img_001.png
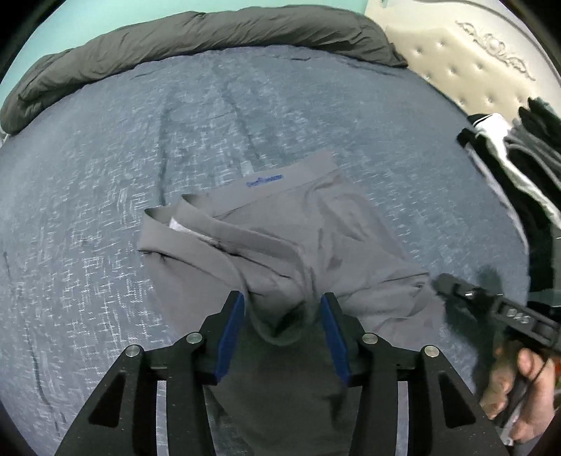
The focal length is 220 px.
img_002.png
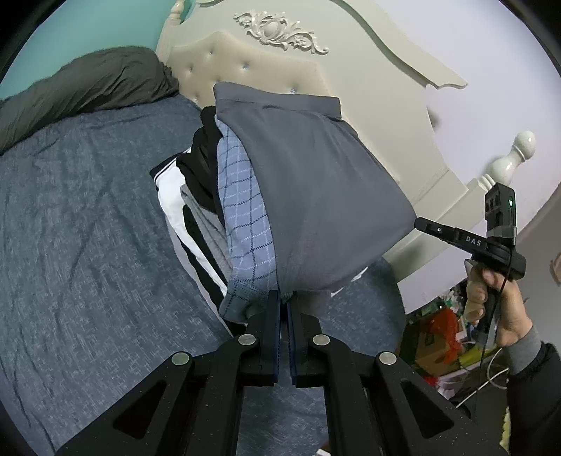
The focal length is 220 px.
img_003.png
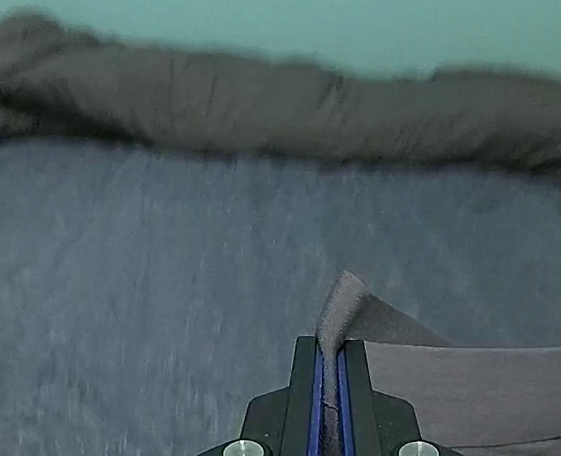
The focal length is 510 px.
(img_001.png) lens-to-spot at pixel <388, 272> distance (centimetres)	17
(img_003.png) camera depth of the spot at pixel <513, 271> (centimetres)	78
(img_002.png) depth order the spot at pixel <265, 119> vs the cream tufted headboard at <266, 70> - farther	cream tufted headboard at <266, 70>
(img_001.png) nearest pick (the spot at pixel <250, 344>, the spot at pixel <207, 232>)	spot at pixel <250, 344>
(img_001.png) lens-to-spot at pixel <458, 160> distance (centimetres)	33
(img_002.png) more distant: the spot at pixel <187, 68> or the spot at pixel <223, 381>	spot at pixel <187, 68>
